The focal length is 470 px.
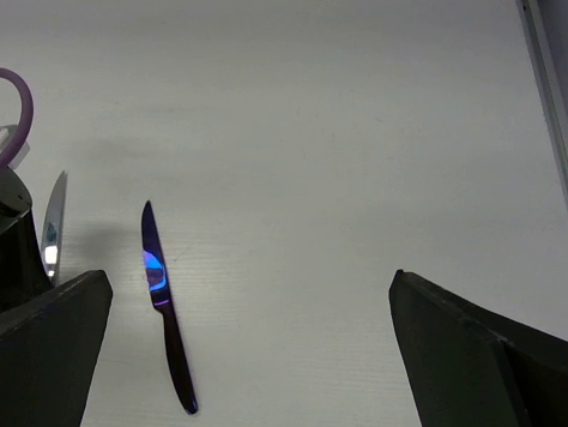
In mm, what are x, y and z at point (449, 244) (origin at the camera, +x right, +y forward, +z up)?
(159, 468, -30)

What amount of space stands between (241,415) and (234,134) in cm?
28.5

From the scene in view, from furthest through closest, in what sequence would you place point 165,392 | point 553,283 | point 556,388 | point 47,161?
point 47,161 > point 553,283 > point 165,392 > point 556,388

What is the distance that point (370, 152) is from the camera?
508 mm

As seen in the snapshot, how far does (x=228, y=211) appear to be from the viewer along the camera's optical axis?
1.578 ft

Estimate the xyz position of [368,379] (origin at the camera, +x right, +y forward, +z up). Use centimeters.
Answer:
(7.3, 41.8, -14.5)

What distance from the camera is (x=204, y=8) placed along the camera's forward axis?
0.59 meters

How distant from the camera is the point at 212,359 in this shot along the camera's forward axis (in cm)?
42.3

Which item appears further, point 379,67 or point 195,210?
point 379,67

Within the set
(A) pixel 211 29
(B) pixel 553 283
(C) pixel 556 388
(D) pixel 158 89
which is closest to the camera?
(C) pixel 556 388

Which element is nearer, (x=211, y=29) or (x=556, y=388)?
(x=556, y=388)

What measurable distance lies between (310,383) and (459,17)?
459 millimetres

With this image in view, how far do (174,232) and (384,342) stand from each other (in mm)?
226

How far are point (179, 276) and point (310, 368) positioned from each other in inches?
5.93

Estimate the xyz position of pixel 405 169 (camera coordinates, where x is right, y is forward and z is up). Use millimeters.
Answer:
(125, 501, 45)

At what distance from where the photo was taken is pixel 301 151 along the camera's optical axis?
1.671ft

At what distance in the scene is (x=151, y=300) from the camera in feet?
1.45

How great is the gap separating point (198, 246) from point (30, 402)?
374 millimetres

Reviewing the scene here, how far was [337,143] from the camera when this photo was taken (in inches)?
20.21

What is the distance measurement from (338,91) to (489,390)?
0.48m

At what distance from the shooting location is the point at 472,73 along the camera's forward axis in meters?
0.55

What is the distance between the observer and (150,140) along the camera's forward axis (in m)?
0.52
